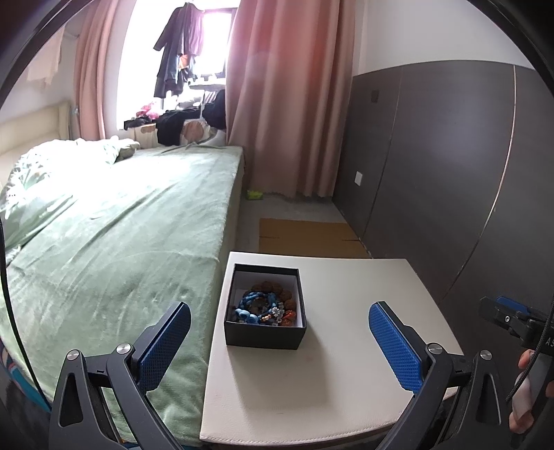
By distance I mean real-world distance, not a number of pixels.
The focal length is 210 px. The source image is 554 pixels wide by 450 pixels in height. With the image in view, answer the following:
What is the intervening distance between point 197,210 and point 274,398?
1.720ft

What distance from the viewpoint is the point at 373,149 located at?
1149 millimetres

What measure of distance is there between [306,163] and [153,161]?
1117mm

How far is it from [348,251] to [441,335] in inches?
38.23

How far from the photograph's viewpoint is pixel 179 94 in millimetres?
1742

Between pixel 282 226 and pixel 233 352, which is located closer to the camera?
pixel 233 352

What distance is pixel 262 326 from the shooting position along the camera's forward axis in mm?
236

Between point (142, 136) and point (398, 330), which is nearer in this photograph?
point (398, 330)

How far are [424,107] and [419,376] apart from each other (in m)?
1.080

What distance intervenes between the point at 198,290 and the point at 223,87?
165.2 cm

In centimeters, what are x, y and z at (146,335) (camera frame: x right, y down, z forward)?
(-5.5, 3.9, 7.0)

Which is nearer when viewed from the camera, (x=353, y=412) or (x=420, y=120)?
(x=353, y=412)

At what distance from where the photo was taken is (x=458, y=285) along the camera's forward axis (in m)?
0.547

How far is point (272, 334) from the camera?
0.809ft

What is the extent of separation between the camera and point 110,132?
4.157 ft

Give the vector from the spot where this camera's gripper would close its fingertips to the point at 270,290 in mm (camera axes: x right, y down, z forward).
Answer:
(-11, 43, 194)

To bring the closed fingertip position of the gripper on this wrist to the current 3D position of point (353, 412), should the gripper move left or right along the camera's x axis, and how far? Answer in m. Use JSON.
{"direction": "right", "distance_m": 0.094}

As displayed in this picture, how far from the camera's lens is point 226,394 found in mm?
202

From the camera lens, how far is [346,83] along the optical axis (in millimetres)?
1278

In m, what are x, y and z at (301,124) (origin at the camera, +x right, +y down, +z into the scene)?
(0.170, -0.844, 1.388)

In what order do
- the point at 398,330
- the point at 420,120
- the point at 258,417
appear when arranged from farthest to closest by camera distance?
the point at 420,120 > the point at 258,417 > the point at 398,330

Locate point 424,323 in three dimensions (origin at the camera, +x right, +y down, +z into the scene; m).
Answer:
(0.274, 0.156, 0.309)

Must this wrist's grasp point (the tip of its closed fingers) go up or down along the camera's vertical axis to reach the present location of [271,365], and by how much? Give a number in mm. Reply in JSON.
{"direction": "down", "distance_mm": 128}

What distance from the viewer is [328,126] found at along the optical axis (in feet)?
4.736

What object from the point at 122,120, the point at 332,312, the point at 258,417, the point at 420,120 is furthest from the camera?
the point at 122,120

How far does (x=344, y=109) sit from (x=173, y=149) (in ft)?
4.409

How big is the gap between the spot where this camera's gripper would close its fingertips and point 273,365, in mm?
174
